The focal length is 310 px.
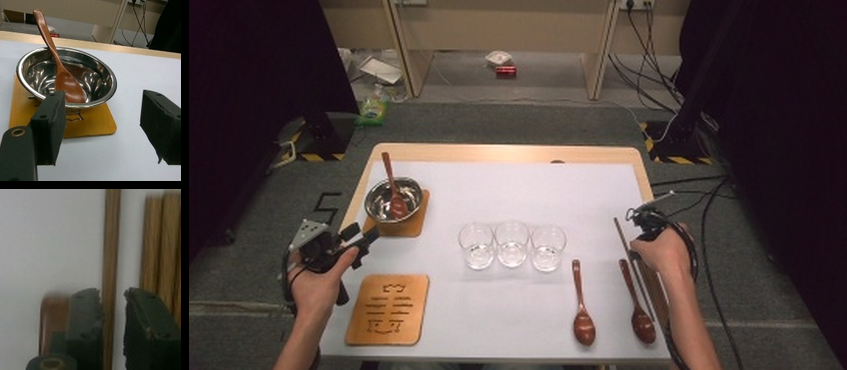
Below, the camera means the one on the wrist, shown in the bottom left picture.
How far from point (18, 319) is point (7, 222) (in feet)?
0.14

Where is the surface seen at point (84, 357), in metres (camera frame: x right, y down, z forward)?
(-0.002, 0.019, 0.075)

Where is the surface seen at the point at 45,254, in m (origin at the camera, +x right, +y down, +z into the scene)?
(-0.020, -0.011, 0.137)

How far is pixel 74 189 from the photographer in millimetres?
136

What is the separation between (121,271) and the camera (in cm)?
13.7

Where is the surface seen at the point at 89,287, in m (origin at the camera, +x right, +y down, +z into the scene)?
(0.000, 0.004, 0.137)

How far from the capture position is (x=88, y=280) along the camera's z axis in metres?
0.14

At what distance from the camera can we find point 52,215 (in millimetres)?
137

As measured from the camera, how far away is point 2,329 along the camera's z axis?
0.14 meters

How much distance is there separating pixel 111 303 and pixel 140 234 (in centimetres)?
3.2

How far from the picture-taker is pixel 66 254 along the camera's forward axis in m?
0.14

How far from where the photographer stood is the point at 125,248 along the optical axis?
13.6 cm

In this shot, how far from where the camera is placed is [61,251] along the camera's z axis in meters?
0.14

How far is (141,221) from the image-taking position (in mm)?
136
